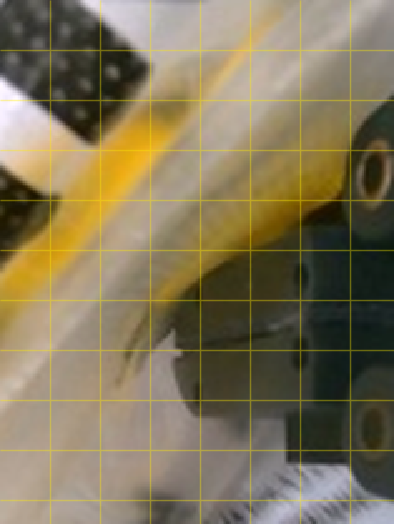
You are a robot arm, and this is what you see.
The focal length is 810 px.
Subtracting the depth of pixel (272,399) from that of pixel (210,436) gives 4.8 cm.
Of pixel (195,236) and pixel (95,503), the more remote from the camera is pixel (95,503).
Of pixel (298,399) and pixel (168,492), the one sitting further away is pixel (168,492).
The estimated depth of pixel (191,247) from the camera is 11.3 cm.
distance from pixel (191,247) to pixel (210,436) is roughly 3.7 cm
